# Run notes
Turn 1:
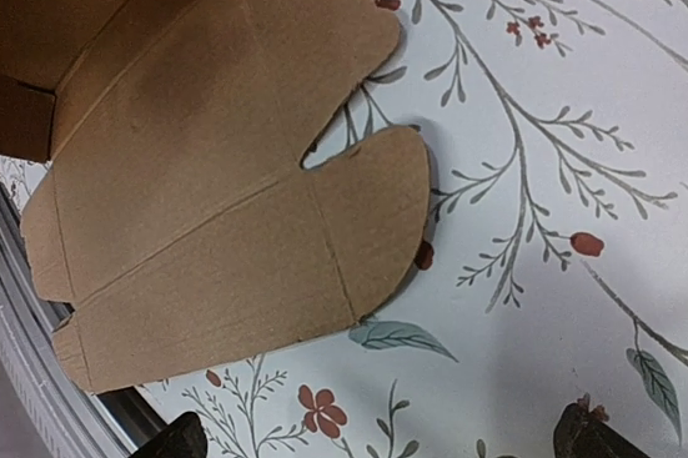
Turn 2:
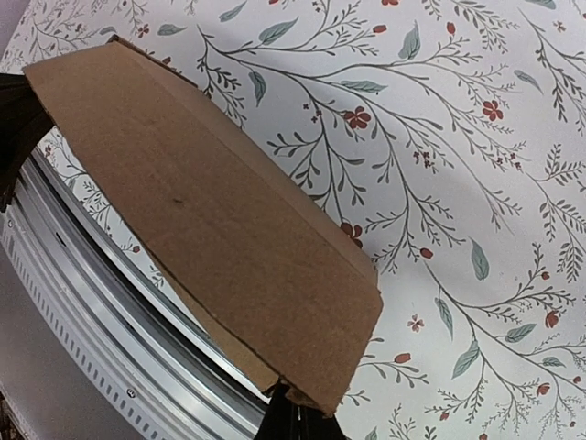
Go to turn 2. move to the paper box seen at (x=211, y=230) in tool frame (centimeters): left by 2.4 / up by 4.8 / forward by 1.3
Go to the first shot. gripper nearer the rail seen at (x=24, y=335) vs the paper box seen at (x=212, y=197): paper box
